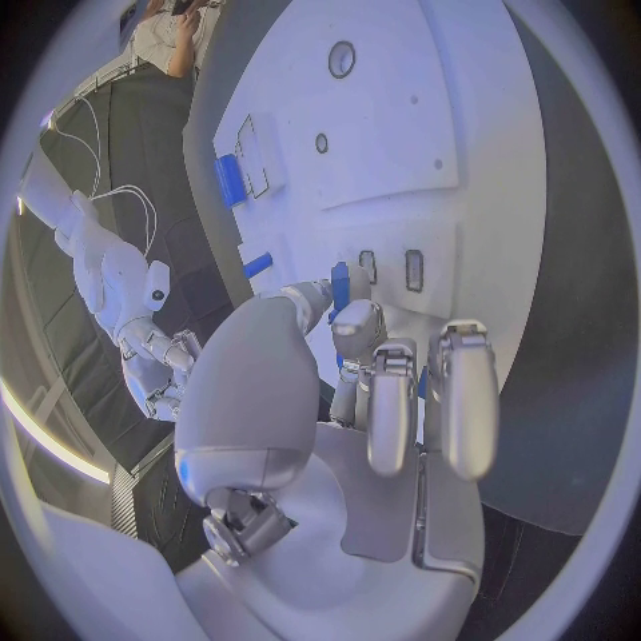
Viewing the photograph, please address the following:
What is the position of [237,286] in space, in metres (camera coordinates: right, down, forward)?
(-0.249, -0.084, 0.483)

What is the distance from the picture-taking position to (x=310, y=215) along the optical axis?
15.7 centimetres

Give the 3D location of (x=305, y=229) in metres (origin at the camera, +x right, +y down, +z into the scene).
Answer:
(-0.018, -0.075, 0.171)

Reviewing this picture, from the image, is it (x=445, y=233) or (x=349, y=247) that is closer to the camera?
(x=445, y=233)

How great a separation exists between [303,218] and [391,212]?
91 millimetres

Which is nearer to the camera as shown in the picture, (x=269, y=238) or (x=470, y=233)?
(x=470, y=233)

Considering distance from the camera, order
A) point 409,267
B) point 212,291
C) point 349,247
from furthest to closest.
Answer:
point 212,291 → point 349,247 → point 409,267

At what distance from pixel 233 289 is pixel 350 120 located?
1.772 feet

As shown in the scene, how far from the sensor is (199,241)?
843mm

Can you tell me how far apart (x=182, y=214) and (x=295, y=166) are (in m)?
0.996

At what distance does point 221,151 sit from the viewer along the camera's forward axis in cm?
21.7

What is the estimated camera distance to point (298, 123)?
11.4cm

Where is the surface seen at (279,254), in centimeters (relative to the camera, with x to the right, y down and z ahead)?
(-5.3, -6.7, 21.1)

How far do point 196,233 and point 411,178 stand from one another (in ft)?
3.618

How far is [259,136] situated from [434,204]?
6.23 inches

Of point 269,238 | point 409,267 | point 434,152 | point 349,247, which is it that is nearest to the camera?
point 434,152

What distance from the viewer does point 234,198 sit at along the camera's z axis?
0.677ft

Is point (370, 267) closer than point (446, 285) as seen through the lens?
No

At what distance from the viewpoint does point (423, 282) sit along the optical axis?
0.106m

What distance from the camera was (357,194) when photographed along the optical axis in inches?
4.36

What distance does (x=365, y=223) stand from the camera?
12.1 cm

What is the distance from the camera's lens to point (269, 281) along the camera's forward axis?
0.864 ft

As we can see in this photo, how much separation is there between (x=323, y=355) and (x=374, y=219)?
19.7cm
